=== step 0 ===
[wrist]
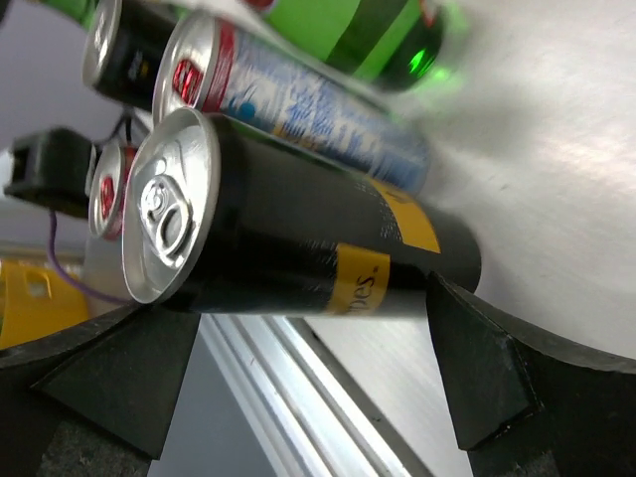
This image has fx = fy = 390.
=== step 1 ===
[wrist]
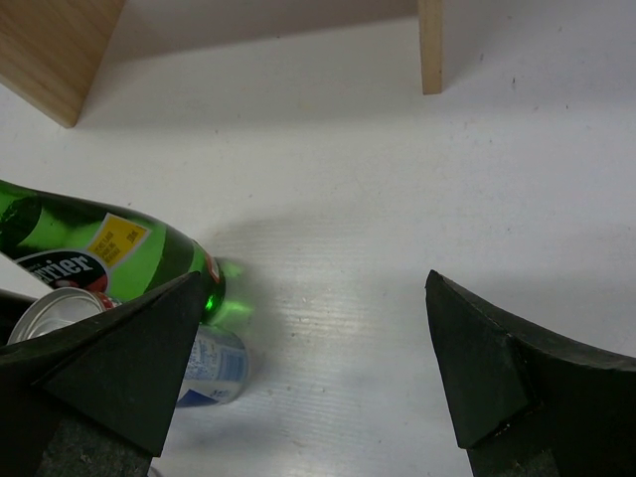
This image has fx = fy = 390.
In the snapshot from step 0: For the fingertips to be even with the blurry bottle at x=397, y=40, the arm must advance 127 mm.
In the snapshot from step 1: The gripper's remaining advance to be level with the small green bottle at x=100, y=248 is 38 mm.
